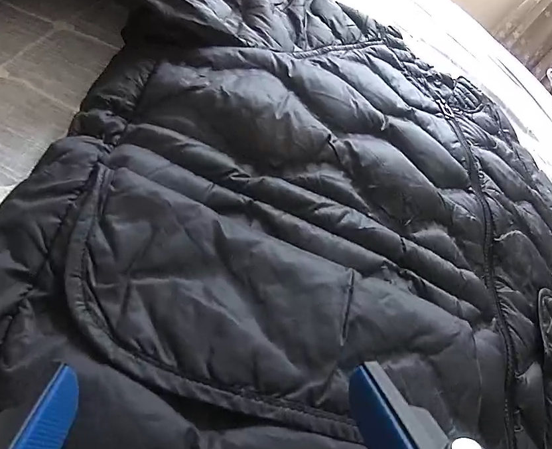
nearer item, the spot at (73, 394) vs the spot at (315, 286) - the spot at (73, 394)
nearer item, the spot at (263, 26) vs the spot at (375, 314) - the spot at (375, 314)
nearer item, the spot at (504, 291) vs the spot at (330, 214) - the spot at (330, 214)
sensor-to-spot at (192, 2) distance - 9 inches
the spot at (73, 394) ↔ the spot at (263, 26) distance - 11 inches
